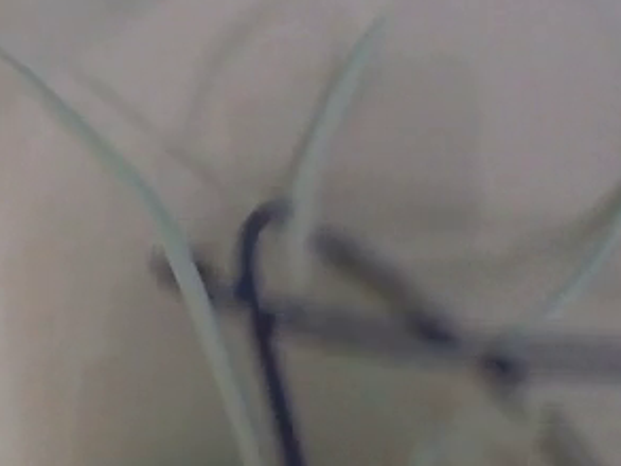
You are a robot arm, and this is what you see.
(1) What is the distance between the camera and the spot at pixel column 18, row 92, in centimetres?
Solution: The camera is 9.4 centimetres from the spot at pixel column 18, row 92.
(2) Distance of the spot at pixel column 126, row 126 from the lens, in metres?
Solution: The spot at pixel column 126, row 126 sits about 0.094 metres away.
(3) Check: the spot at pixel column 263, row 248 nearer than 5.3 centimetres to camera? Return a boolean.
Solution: false
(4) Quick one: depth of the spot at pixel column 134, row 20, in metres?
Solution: 0.093 metres from the camera.
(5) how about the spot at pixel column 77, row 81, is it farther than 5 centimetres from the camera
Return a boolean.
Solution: true
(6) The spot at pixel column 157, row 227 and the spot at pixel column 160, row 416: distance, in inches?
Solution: The distance is about 0.9 inches.
